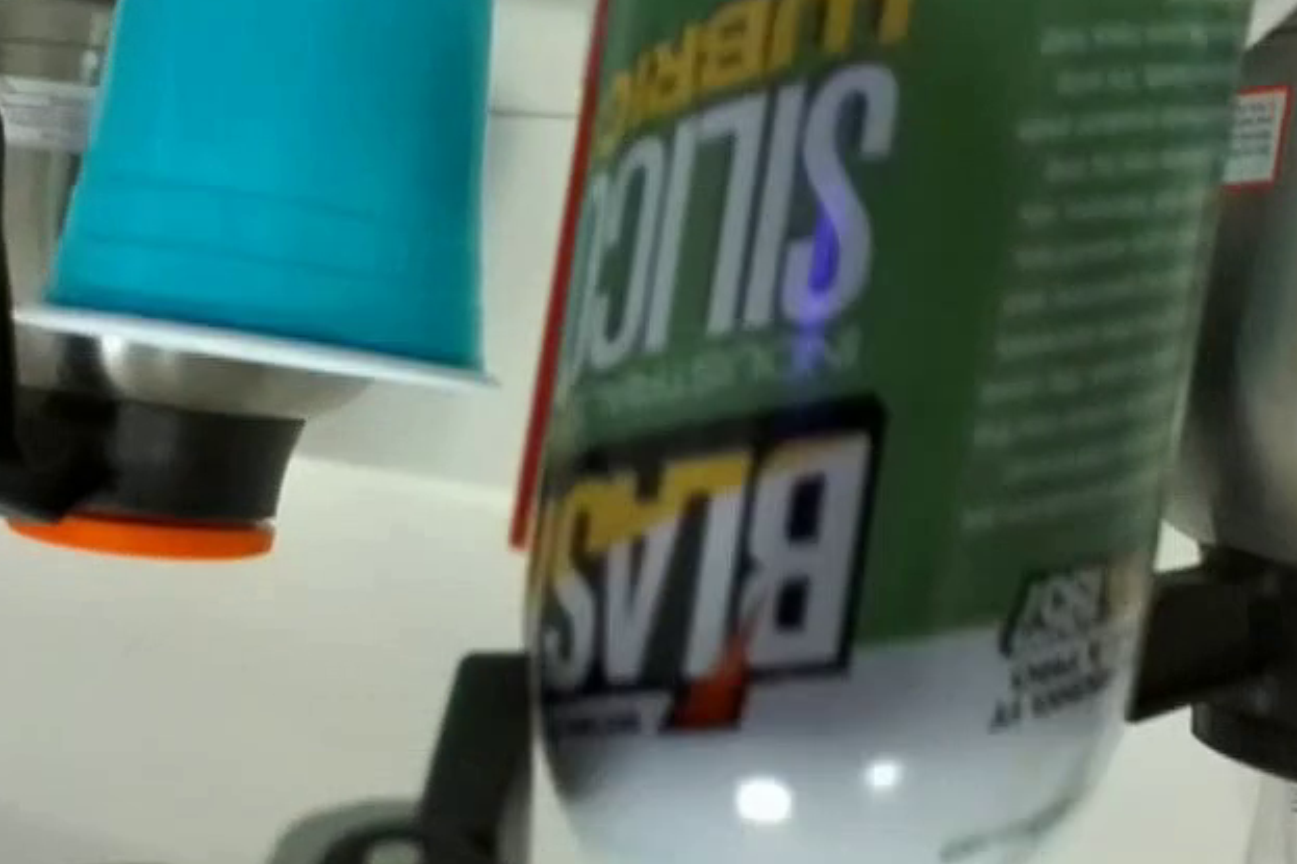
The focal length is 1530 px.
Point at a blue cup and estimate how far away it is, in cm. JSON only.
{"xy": [284, 157], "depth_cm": 26.8}
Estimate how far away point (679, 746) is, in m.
0.138
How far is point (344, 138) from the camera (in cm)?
27.2
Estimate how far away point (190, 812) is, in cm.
66.7
